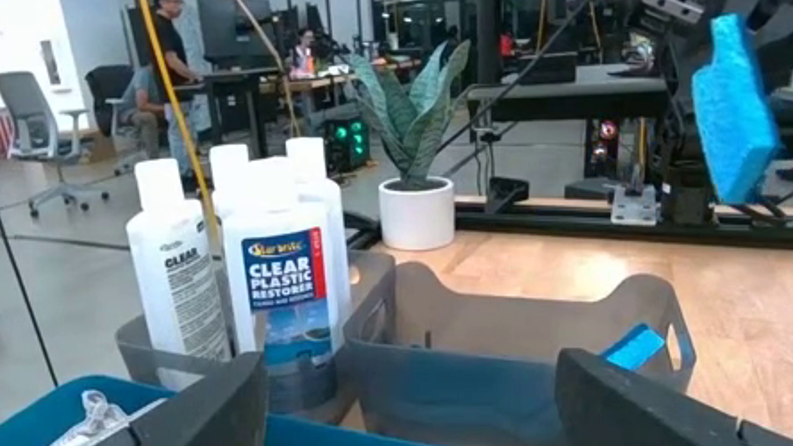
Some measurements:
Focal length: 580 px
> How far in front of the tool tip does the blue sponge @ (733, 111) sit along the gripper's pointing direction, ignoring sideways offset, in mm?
259 millimetres
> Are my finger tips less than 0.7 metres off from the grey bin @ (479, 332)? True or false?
True
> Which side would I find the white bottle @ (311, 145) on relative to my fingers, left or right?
Left
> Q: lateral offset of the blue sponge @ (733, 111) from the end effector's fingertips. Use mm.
Right: 215 millimetres
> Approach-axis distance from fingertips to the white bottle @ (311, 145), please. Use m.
0.314 metres
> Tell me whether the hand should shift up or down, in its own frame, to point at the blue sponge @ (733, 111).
Up
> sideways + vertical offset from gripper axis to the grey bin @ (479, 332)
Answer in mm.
Right: 85 millimetres / down: 144 millimetres
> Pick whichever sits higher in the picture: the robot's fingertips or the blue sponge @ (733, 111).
The blue sponge @ (733, 111)
